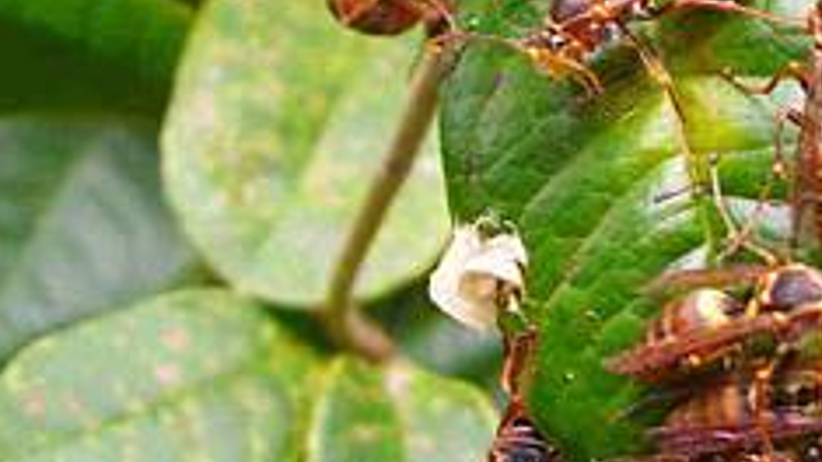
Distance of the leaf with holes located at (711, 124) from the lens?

roughly 20.5 cm

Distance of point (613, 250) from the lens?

roughly 20.2 cm

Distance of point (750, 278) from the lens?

roughly 19.8 cm

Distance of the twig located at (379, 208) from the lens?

roughly 26.9 cm

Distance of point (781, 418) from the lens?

roughly 19.7 cm

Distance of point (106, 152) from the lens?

roughly 33.1 cm

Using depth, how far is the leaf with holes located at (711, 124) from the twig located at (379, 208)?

roughly 7.0 cm

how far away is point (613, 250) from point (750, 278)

roughly 1.0 cm

